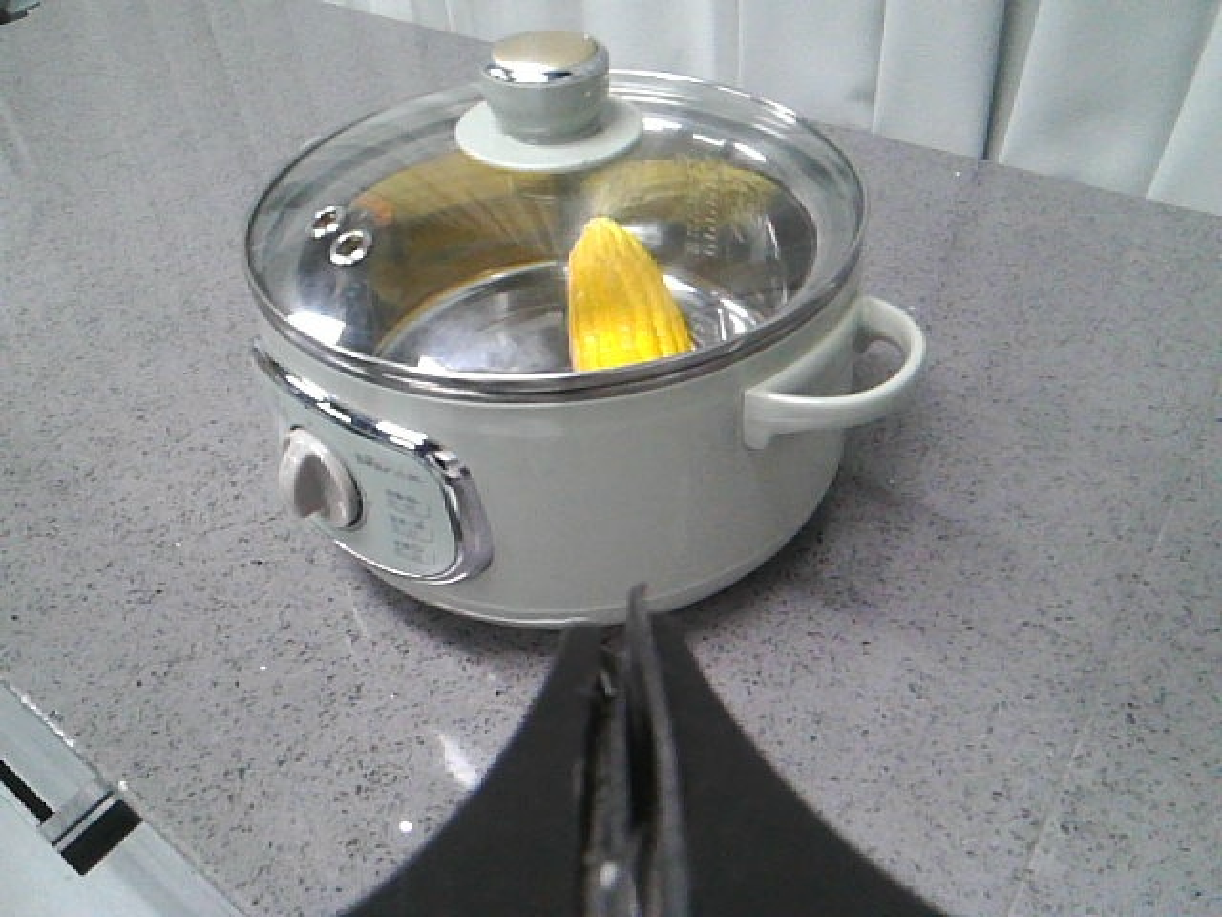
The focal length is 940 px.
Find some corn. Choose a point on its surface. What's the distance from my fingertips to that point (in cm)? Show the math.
Where the fingertips would meet: pixel (629, 694), depth ≈ 11.7 cm
Corn: pixel (625, 319), depth ≈ 38.6 cm
Forward = object depth − fingertip depth = 38.6 − 11.7 = 26.9 cm
Right of the fingertips ≈ 0.5 cm
Down from the fingertips ≈ -8.0 cm
Total distance = √(forward² + right² + down²) = √(26.9² + 0.5² + (-8.0)²) = 28.1 cm
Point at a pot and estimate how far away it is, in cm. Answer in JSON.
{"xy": [510, 486], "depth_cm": 30.7}
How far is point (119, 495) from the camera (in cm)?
45.9
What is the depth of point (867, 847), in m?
0.32
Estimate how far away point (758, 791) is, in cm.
7.7
